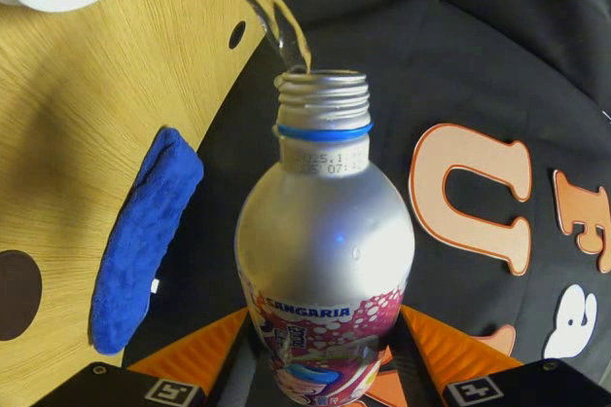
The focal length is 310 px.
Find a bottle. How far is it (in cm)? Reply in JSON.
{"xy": [324, 225], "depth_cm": 8.4}
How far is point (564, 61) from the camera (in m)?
0.533
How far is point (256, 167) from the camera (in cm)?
44.3
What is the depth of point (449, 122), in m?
0.483
